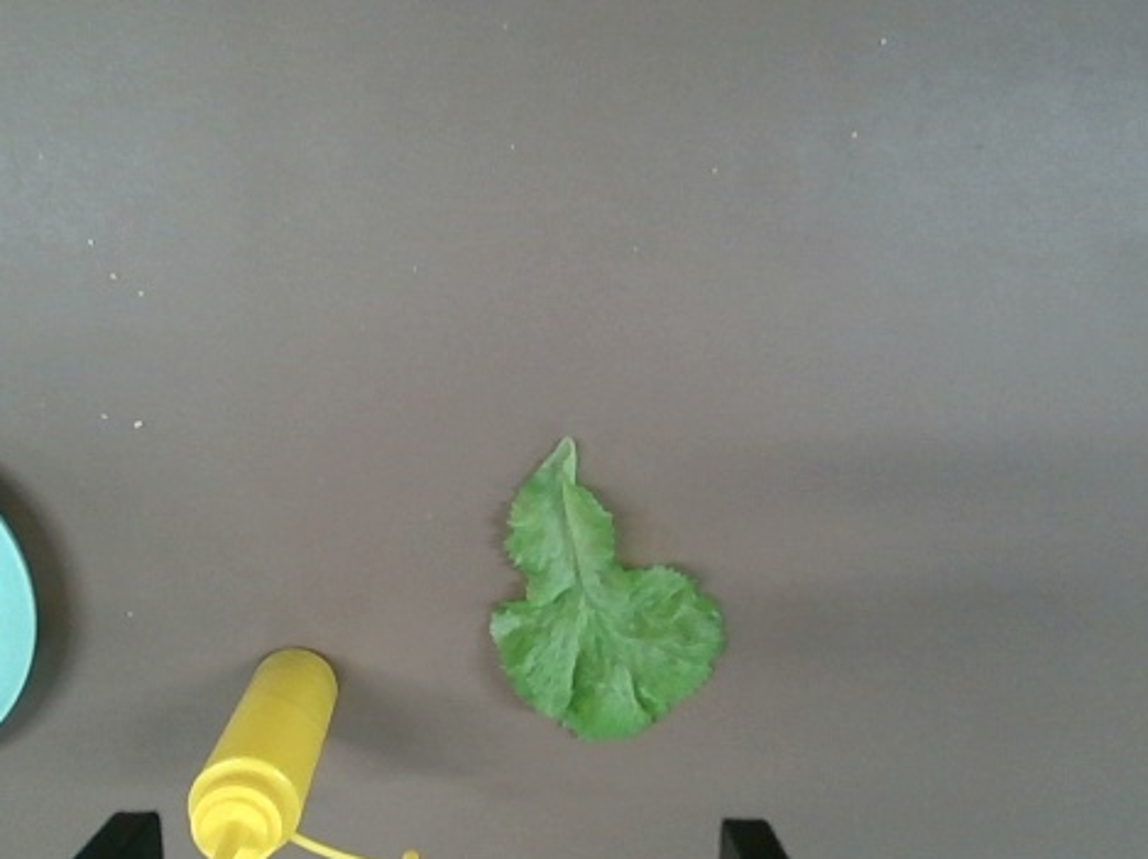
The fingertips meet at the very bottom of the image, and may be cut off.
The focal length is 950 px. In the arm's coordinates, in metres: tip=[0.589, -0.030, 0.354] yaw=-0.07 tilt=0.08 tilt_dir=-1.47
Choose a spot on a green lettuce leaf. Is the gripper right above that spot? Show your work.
Green lettuce leaf: pixel (608, 644)
Spot straight below the gripper: (476, 480)
Offset right in the image ≈ 0.071 m
Offset up in the image ≈ -0.092 m
Image right, in the arm's axes = (cos(yaw), sin(yaw)) = (cos(-0.07), sin(-0.07)) = (0.998, -0.070)
Image up, in the arm's axes = (-sin(yaw), cos(yaw)) = (0.070, 0.998)
Move = offset right × image right + offset up × image up = 0.071 × (0.998, -0.070) + (-0.092) × (0.070, 0.998) = (0.064, -0.097) m
New position = tip + move = (0.589, -0.030) + (0.064, -0.097) = (0.653, -0.127) m
Length of the move = √(0.064² + (-0.097)²) = 0.116 m
Lined up (within 0.02 m)? 0.116 ≥ 0.02, so no
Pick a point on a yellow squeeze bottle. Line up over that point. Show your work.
Yellow squeeze bottle: pixel (253, 784)
Spot straight below the gripper: (476, 480)
Offset right in the image ≈ -0.091 m
Offset up in the image ≈ -0.097 m
Image right, in the arm's axes = (cos(yaw), sin(yaw)) = (cos(-0.07), sin(-0.07)) = (0.998, -0.070)
Image up, in the arm's axes = (-sin(yaw), cos(yaw)) = (0.070, 0.998)
Move = offset right × image right + offset up × image up = -0.091 × (0.998, -0.070) + (-0.097) × (0.070, 0.998) = (-0.098, -0.090) m
New position = tip + move = (0.589, -0.030) + (-0.098, -0.090) = (0.491, -0.120) m
Length of the move = √((-0.098)² + (-0.090)²) = 0.133 m
Lined up before the move (within 0.02 m)? 0.133 ≥ 0.02, so no
